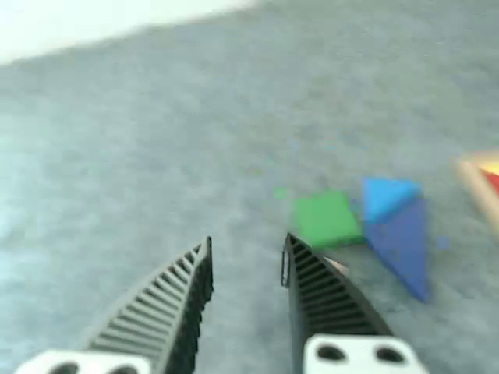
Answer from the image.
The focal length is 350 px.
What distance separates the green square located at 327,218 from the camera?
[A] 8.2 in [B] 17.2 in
A
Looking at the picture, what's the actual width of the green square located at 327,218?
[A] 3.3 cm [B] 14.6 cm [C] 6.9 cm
A
